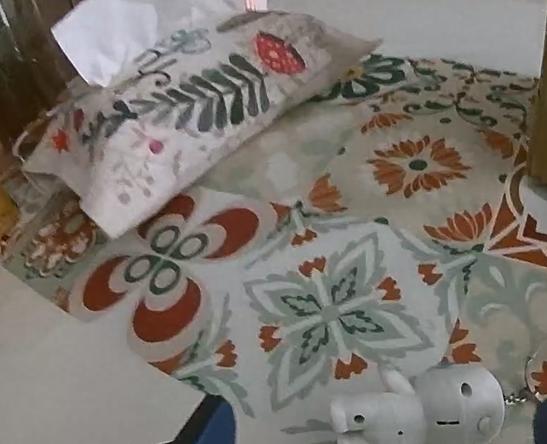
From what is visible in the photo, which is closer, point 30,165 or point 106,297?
point 106,297

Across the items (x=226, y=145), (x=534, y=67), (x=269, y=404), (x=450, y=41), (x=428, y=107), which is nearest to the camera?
(x=269, y=404)

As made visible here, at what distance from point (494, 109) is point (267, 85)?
0.141 m

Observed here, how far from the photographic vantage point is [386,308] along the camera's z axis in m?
0.160

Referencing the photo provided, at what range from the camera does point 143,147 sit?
21.5 centimetres

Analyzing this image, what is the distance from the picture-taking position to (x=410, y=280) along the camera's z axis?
0.545 feet

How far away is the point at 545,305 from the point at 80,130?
0.255 m

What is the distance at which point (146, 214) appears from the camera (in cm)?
21.1

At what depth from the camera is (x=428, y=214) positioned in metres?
0.189

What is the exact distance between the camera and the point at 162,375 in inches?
6.49

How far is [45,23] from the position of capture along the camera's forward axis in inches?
63.90

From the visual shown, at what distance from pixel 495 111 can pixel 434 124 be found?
44 millimetres

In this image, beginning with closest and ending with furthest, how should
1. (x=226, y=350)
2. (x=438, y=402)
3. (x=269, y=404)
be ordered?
(x=438, y=402)
(x=269, y=404)
(x=226, y=350)

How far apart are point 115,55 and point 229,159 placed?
97 mm

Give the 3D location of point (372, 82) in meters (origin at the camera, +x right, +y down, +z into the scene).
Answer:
(0.067, -0.102, 0.302)

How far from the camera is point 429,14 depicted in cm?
41.2

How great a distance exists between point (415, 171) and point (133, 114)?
0.148m

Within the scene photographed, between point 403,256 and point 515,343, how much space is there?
2.35 inches

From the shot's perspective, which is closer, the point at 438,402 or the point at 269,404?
the point at 438,402

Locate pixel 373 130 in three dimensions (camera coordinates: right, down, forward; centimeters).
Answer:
(5.7, -5.5, 25.3)

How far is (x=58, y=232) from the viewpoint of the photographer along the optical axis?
265 millimetres

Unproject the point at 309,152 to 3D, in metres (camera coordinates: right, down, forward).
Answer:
(0.019, -0.040, 0.250)

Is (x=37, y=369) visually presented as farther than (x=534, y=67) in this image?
No
